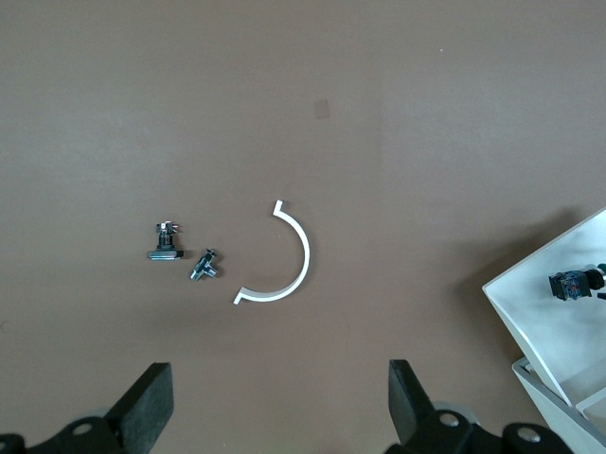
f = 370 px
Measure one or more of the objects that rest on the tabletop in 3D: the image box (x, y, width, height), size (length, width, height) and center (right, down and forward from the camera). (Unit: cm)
- small metal cross connector: [148, 221, 36, 39]; [6.0, 5.7, 2.0]; [-23.5, 2.4, 63.2] cm
- small metal cross connector: [190, 249, 27, 32]; [5.8, 3.5, 1.7]; [-16.5, 7.0, 63.7] cm
- white curved plastic part: [234, 200, 76, 105]; [19.2, 9.5, 1.5]; [-4.0, 6.2, 63.4] cm

